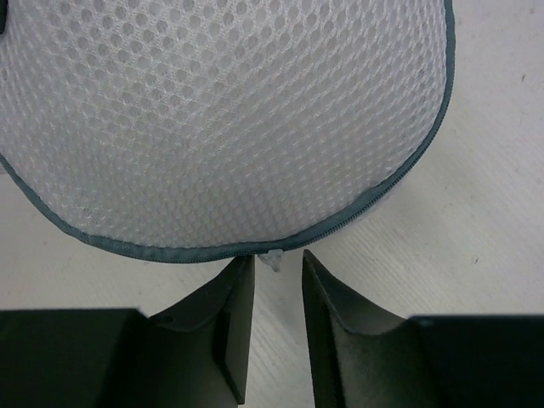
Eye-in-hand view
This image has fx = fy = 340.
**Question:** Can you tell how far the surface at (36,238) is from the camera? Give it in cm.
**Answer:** 25.0cm

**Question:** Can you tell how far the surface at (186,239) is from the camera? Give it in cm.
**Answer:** 12.0cm

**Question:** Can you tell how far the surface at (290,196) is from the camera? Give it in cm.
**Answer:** 11.6cm

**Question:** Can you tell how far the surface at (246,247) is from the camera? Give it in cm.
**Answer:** 12.7cm

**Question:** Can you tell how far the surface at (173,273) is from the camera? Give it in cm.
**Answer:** 23.4cm

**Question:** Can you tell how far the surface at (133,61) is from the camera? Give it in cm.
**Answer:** 8.8cm

